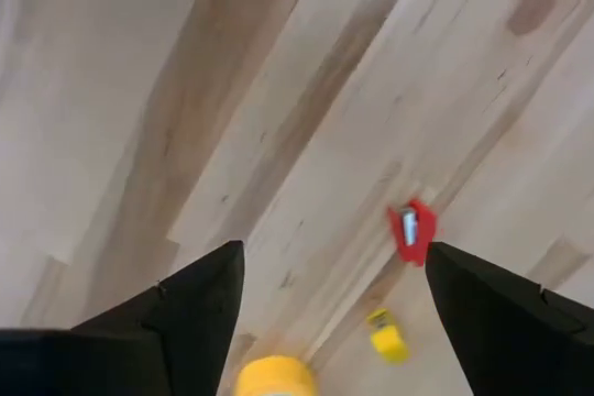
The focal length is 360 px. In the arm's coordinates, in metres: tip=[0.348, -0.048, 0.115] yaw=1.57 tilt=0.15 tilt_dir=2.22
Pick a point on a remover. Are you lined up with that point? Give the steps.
Remover: at (410, 230)
Where the gripper would land: (298, 186)
Gap right in the picture ≈ 0.067 m
Gap up in the picture ≈ -0.026 m
Picture right, in the arm's axes = (cos(yaw), sin(yaw)) = (cos(1.57), sin(1.57)) = (0.001, 1.000)
Picture up, in the arm's axes = (-sin(yaw), cos(yaw)) = (-1.000, 0.001)
Move = gap right × picture right + gap up × picture up = 0.067 × (0.001, 1.000) + (-0.026) × (-1.000, 0.001) = (0.026, 0.067) m
Target = tip + move = (0.348, -0.048) + (0.026, 0.067) = (0.374, 0.019) m
Distance to move = √(0.026² + 0.067²) = 0.072 m
Lined up (within 0.02 m)? 0.072 ≥ 0.02, so no
